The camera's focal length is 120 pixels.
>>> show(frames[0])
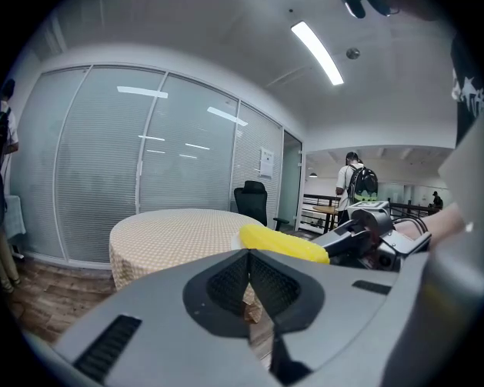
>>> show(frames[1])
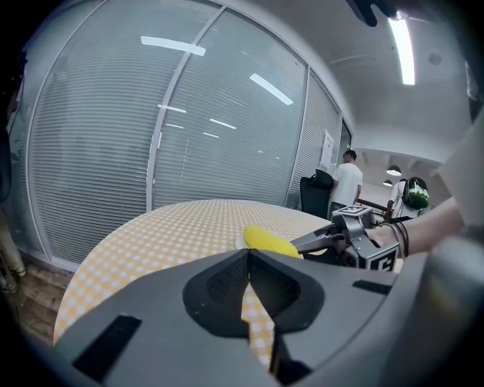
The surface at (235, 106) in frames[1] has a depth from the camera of 0.6 m.
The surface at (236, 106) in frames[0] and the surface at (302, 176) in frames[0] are 2.2 m apart.
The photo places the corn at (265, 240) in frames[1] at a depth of 0.2 m.
